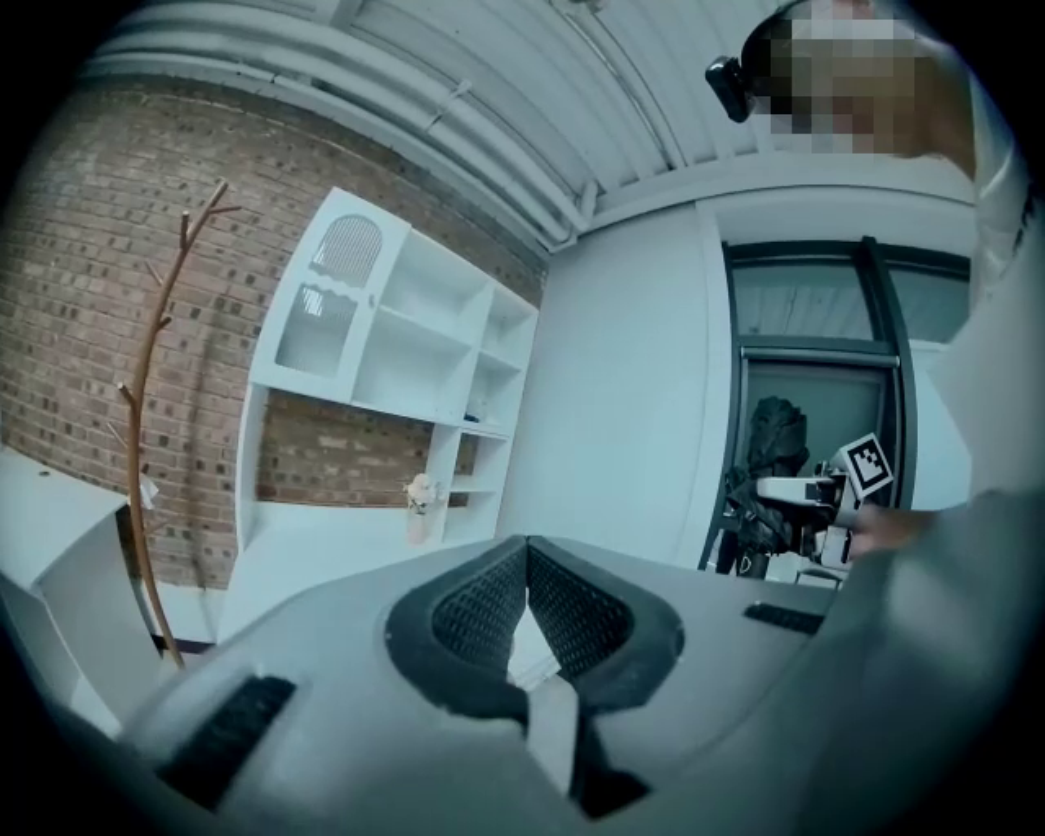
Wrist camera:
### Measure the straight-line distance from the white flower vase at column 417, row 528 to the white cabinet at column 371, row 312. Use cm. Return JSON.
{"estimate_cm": 78.8}

